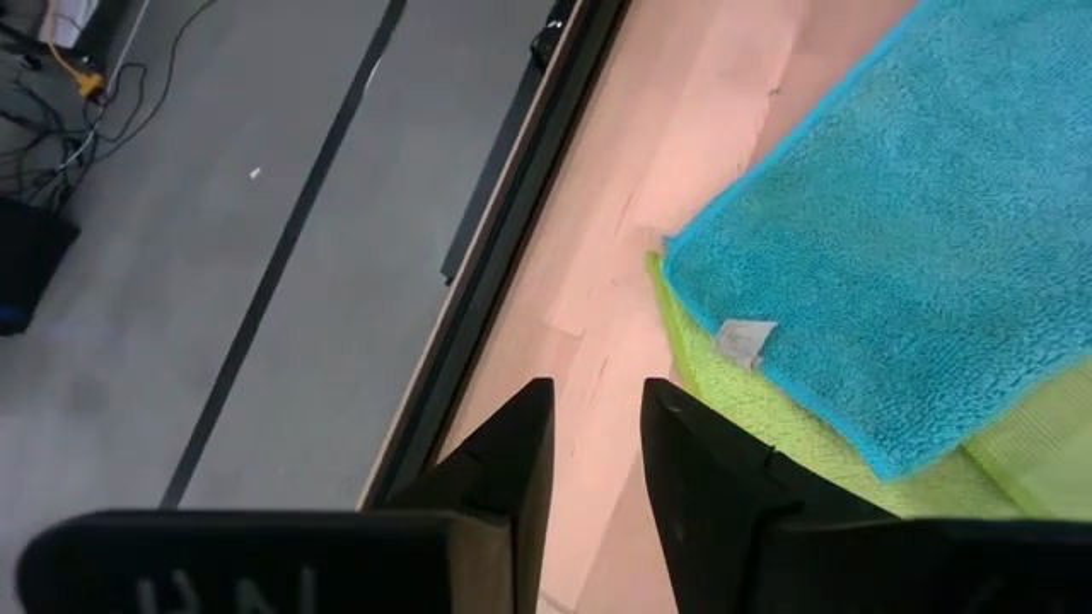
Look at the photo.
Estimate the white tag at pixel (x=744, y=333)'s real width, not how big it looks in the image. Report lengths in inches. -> Roughly 0.7 inches.
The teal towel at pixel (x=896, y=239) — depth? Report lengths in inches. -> Roughly 9.2 inches.
